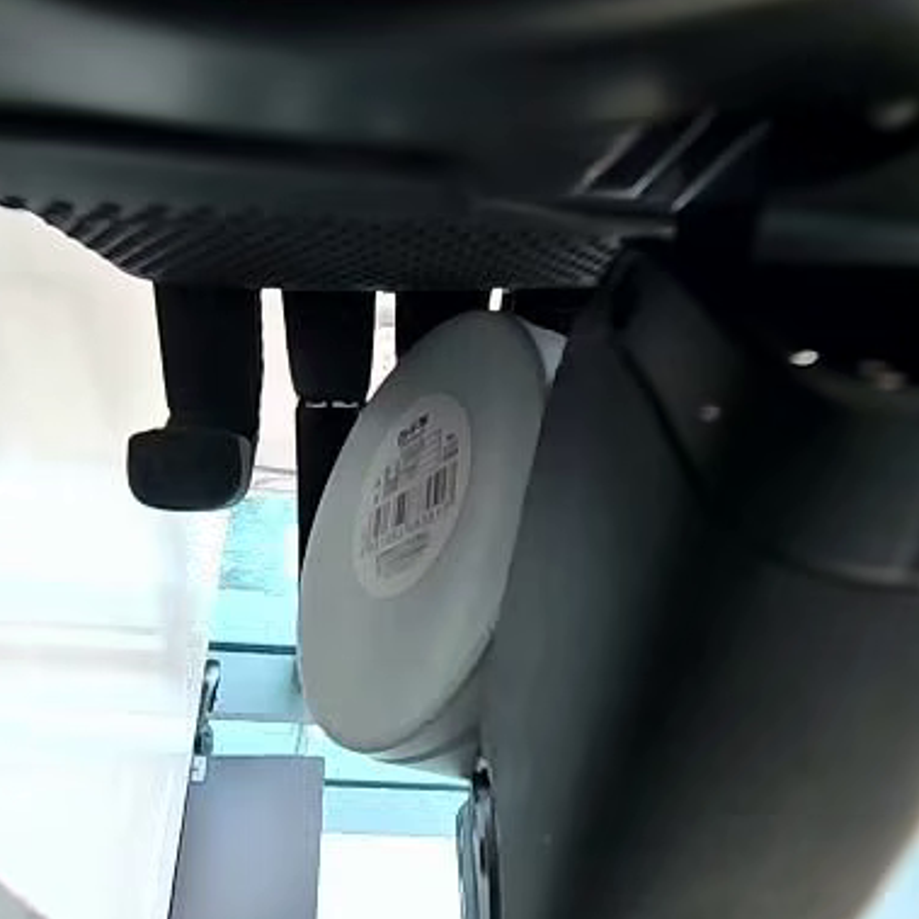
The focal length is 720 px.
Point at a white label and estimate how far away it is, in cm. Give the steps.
Position in the image: (420, 503)
Endpoints: (379, 594), (445, 396)
Span in pixels = √((445 - 379)² + (594 - 396)²) = 209 px
True span ≈ 2.8 cm
Depth = focal length × true span / span in pixels = 720 × 2.8 / 209 = 9.6 cm
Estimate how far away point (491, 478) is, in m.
0.082
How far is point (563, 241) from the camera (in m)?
0.081
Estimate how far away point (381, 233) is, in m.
0.078
